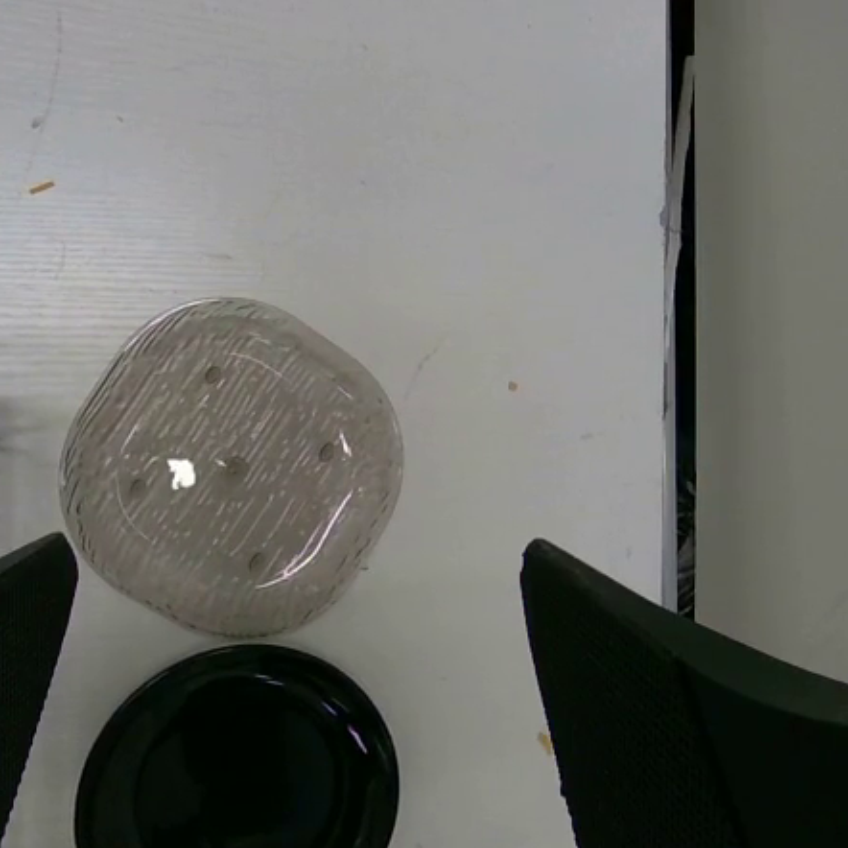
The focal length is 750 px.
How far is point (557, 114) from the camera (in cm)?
39.0
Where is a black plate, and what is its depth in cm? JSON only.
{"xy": [236, 795], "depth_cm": 35.1}
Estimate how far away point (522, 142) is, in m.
0.386
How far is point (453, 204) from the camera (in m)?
0.377
